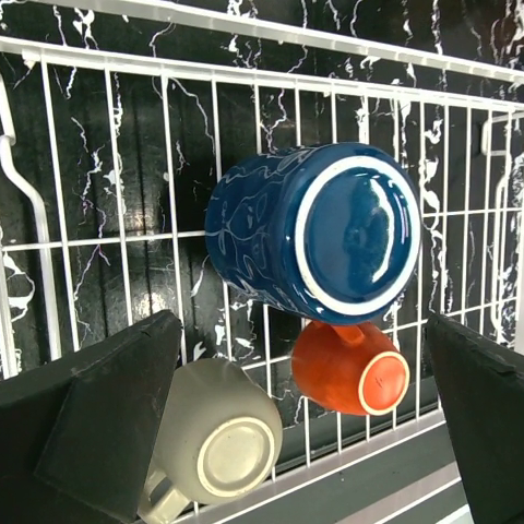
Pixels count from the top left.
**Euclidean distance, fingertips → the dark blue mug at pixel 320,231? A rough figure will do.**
4 cm.

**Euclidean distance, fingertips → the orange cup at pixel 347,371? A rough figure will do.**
10 cm.

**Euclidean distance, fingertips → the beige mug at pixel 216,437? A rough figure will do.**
9 cm.

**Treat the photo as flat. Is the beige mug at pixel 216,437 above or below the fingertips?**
Below.

